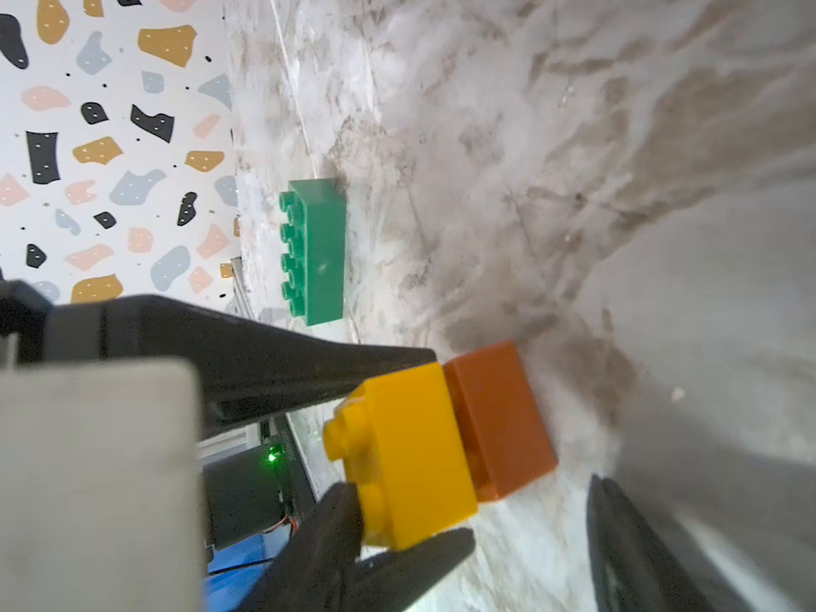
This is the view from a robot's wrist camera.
Find: distance between gripper tips and the yellow lego brick at pixel column 392, row 430. Use metres. Leave out the unit. Answer: 0.023
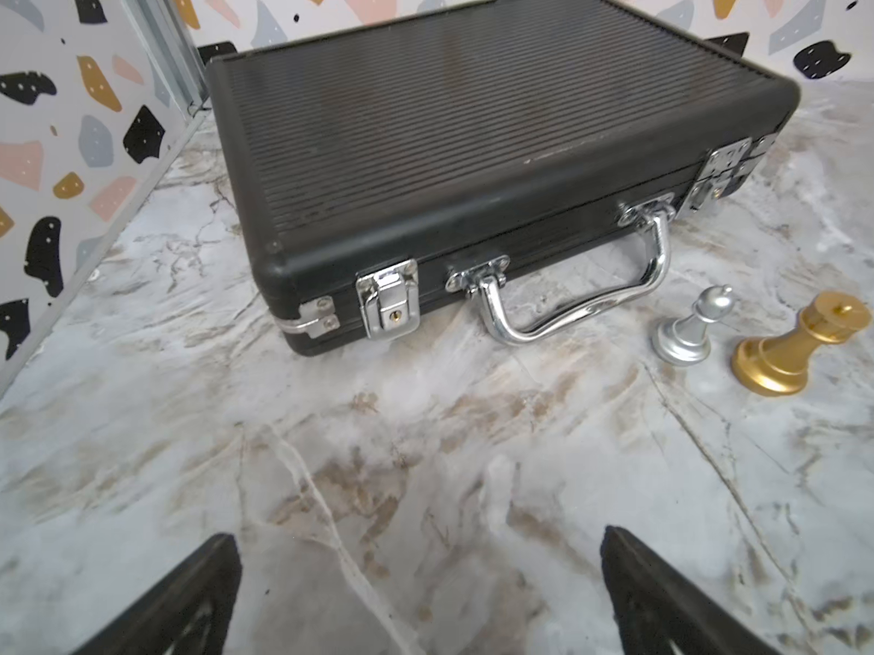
Find: distance between gripper tips and the black hard case at pixel column 456, row 137. Use metres. Leave out the unit. Answer: 0.171
